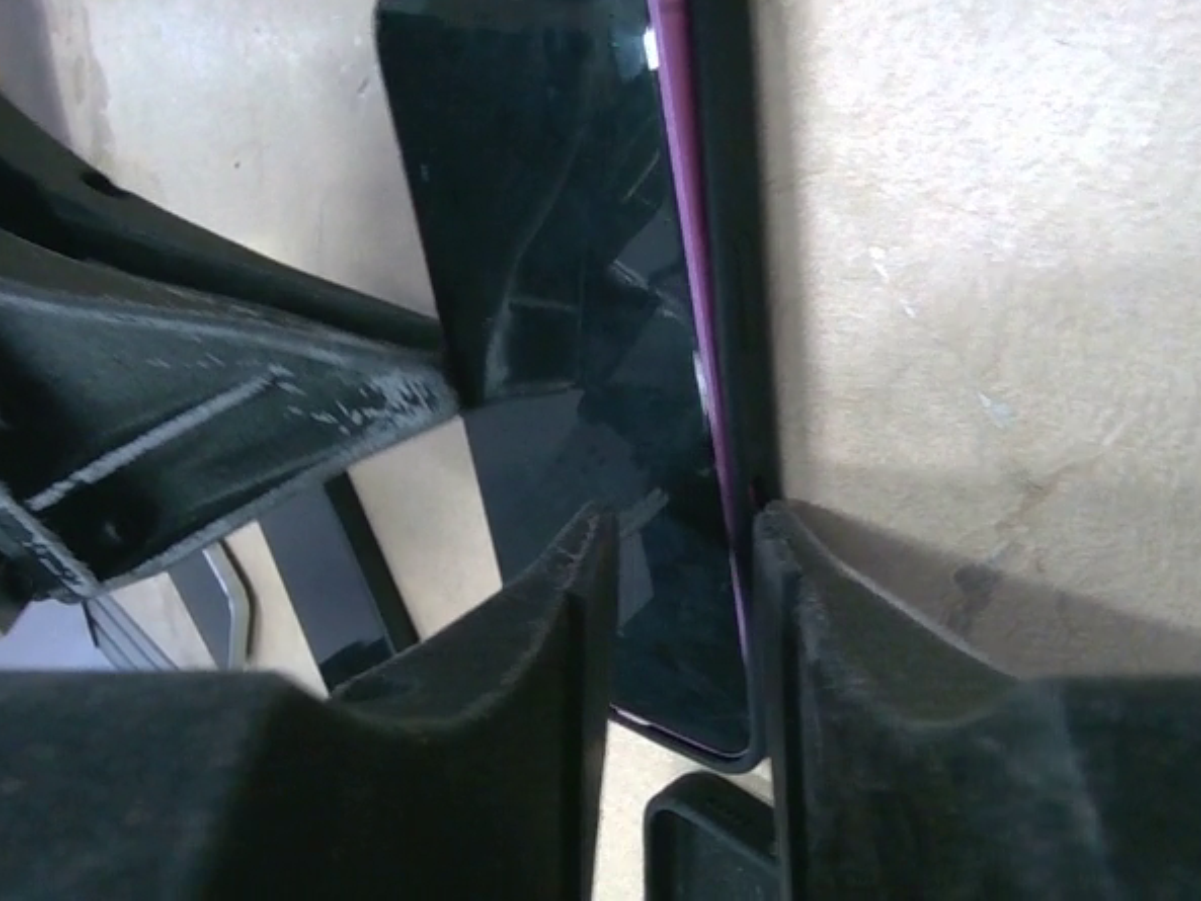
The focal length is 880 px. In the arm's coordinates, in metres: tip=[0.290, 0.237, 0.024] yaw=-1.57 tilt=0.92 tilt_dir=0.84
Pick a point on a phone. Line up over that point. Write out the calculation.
Phone: at (553, 195)
Where the gripper would land: (688, 518)
Error right in the picture ≈ -0.025 m
Error up in the picture ≈ 0.053 m
Picture right, in the arm's axes = (cos(yaw), sin(yaw)) = (cos(-1.57), sin(-1.57)) = (0.001, -1.000)
Picture up, in the arm's axes = (-sin(yaw), cos(yaw)) = (1.000, 0.001)
Move = error right × picture right + error up × picture up = -0.025 × (0.001, -1.000) + 0.053 × (1.000, 0.001) = (0.053, 0.025) m
Goal = tip + move = (0.290, 0.237) + (0.053, 0.025) = (0.343, 0.262) m
Length of the move = √(0.053² + 0.025²) = 0.059 m
Lined up before the move (within 0.02 m)? 0.059 ≥ 0.02, so no
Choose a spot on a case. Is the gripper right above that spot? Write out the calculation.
Case: at (726, 132)
Where the gripper would land: (688, 518)
Error right in the picture ≈ 0.004 m
Error up in the picture ≈ 0.063 m
Picture right, in the arm's axes = (cos(yaw), sin(yaw)) = (cos(-1.57), sin(-1.57)) = (0.001, -1.000)
Picture up, in the arm's axes = (-sin(yaw), cos(yaw)) = (1.000, 0.001)
Move = error right × picture right + error up × picture up = 0.004 × (0.001, -1.000) + 0.063 × (1.000, 0.001) = (0.063, -0.004) m
Goal = tip + move = (0.290, 0.237) + (0.063, -0.004) = (0.353, 0.233) m
Length of the move = √(0.063² + (-0.004)²) = 0.063 m
Lined up (within 0.02 m)? 0.063 ≥ 0.02, so no
